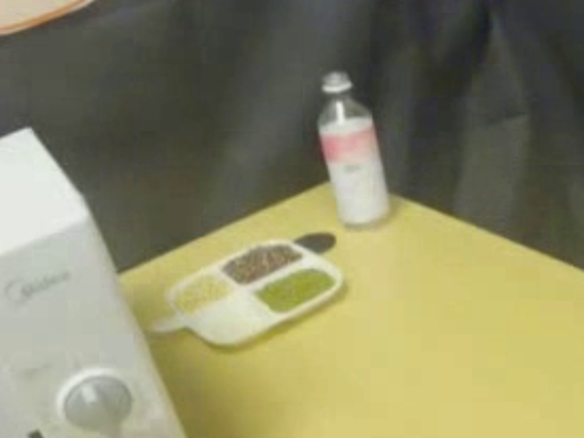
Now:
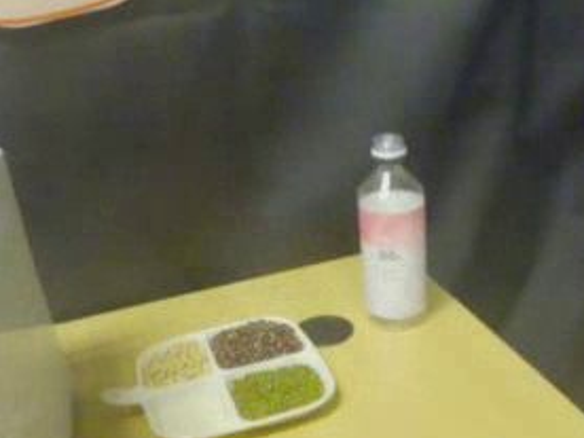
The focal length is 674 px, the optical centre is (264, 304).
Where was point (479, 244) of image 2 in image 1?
[414, 159]
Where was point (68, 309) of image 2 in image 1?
hidden
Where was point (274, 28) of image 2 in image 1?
[217, 7]
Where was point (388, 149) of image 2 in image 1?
[336, 84]
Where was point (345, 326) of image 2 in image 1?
[330, 237]
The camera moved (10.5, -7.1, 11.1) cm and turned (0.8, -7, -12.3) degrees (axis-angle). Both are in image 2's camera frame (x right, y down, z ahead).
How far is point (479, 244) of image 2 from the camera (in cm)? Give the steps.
Match in image 1: (414, 159)
Lens distortion: too large to triangulate
Depth ≈ 78.7 cm
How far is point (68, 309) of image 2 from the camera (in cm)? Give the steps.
Match in image 1: hidden, so can't triangulate
Depth ≈ 69.7 cm
